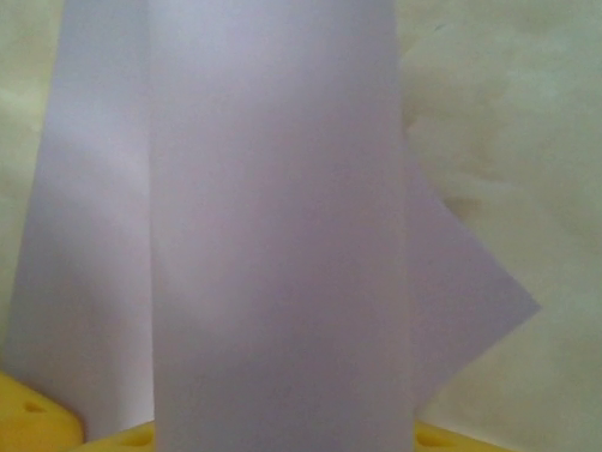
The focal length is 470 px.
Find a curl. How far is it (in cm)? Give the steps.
Location: (270, 209)
Endpoints: (153, 258), (405, 255)
Size in pixels = √((405 - 153)² + (258 - 255)²) = 252 px
Actual size ≈ 3.3 cm
Depth = focal length × actual size / size in pixels = 470 × 3.3 / 252 = 6.2 cm
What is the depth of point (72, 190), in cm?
12.7
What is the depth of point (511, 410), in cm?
9.9
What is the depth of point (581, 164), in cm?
8.9
